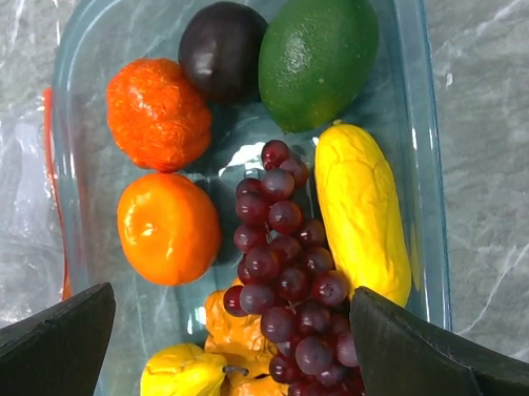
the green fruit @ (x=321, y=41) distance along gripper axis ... 143 millimetres
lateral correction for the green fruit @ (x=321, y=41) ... 46 millimetres to the right
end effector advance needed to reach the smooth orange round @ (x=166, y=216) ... 113 millimetres
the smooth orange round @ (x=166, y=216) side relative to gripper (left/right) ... left
